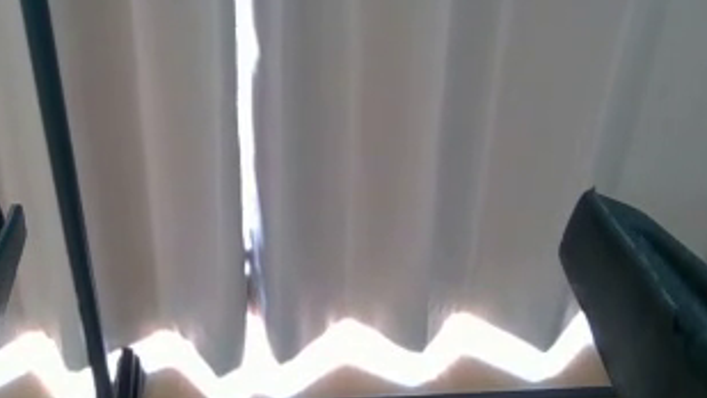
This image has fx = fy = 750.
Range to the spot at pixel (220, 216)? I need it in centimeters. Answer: 91.0 centimeters.
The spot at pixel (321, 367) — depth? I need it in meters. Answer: 1.071 meters.
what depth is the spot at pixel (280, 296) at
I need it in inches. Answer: 39.2 inches.
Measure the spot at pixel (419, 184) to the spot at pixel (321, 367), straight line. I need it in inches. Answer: 12.4 inches.
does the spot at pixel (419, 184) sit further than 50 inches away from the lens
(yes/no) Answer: No.
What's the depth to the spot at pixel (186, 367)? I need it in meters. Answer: 1.054 meters.
